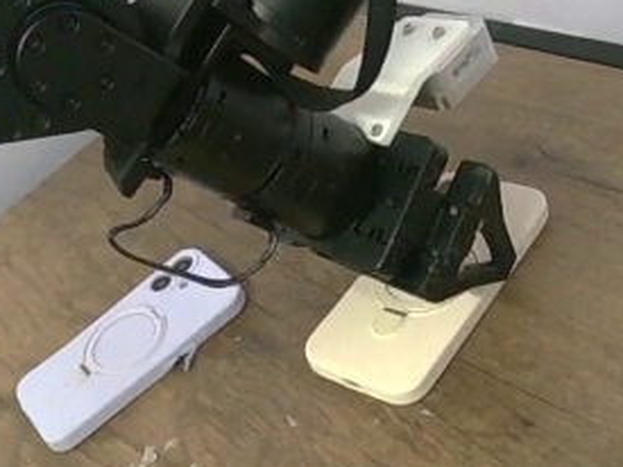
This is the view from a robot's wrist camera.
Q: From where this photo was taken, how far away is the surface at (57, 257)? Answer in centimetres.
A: 67.0 cm.
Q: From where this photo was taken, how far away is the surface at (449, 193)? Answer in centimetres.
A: 42.4 cm.
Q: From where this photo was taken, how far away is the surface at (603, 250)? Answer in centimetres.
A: 47.2 cm.
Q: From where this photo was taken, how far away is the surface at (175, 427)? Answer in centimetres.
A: 49.2 cm.
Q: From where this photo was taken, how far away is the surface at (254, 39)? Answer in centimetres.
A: 34.8 cm.
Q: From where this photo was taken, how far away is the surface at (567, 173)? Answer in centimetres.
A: 52.5 cm.
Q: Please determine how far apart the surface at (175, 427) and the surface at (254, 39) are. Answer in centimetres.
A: 23.9 cm.
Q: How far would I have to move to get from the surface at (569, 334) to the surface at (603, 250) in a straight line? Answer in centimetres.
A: 5.8 cm.
